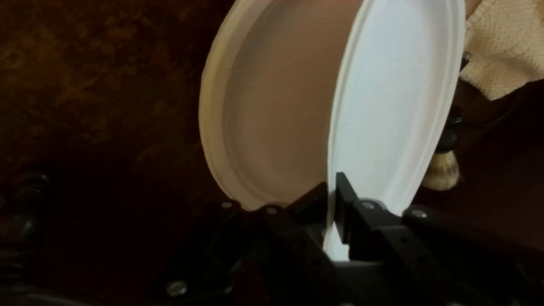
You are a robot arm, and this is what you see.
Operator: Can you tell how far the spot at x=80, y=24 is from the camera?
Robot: 18.5 centimetres
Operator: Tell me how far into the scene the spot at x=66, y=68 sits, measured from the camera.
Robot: 19.4 centimetres
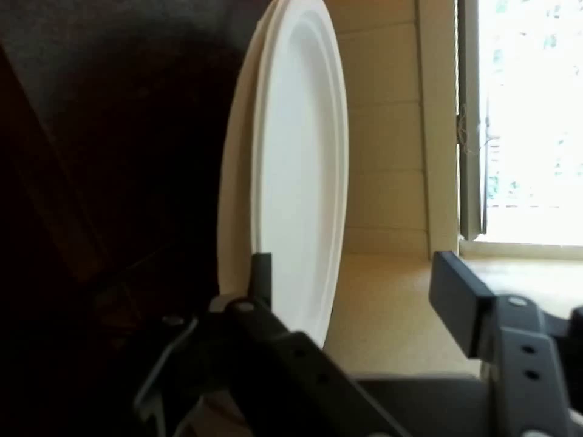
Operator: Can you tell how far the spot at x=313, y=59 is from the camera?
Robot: 29.2 centimetres
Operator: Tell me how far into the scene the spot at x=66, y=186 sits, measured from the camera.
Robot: 18.3 centimetres
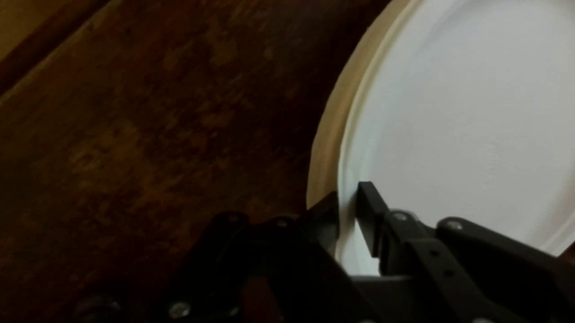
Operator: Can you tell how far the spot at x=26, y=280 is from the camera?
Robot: 16.6 centimetres
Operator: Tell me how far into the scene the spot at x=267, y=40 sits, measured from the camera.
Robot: 15.3 centimetres
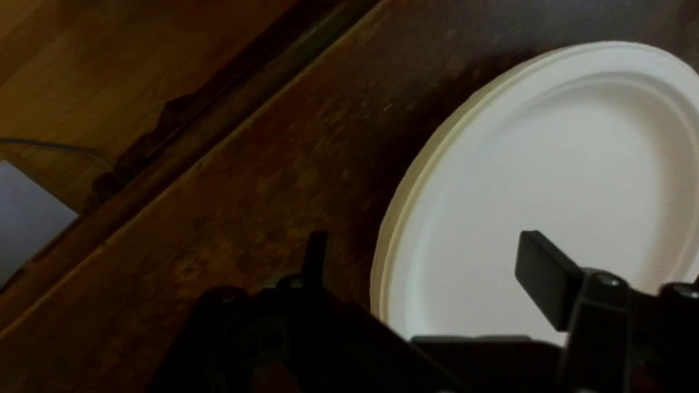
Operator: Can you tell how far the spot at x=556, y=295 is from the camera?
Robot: 13.4 centimetres
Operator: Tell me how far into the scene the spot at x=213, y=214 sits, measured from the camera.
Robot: 20.0 centimetres
